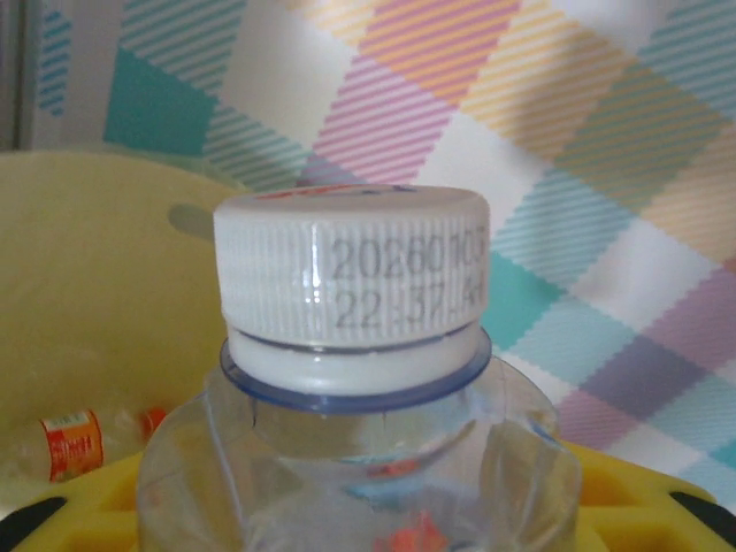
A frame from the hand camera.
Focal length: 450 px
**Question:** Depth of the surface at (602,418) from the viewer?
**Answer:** 48.8 cm

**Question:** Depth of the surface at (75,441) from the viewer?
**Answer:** 40.1 cm

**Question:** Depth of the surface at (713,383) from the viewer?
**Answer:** 44.4 cm

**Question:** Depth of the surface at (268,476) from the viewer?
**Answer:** 7.1 cm

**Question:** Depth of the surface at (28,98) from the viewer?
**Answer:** 38.7 cm

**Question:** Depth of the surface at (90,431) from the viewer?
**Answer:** 41.4 cm

